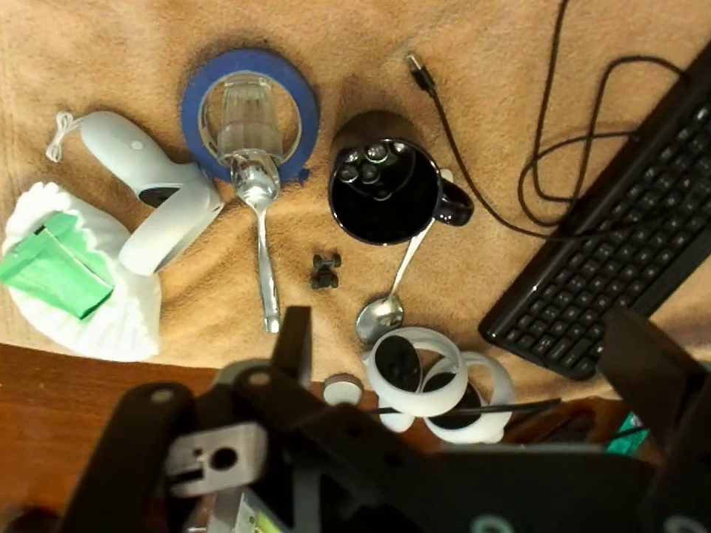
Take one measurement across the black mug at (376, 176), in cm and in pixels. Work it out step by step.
Physical span ≈ 10.3 cm
Edge pixels: (340, 130), (420, 231)
Span in pixels = √((420 − 340)² + (231 − 130)²) = 129 px
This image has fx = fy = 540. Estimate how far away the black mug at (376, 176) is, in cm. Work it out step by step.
Distance = focal length × physical span ÷ span in pixels = 540 × 10.3 ÷ 129 = 43.1 cm
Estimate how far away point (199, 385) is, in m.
0.589
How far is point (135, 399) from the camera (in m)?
0.106
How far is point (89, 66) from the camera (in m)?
0.431
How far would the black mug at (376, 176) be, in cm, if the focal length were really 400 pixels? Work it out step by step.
Distance = focal length × physical span ÷ span in pixels = 400 × 10.3 ÷ 129 = 31.9 cm
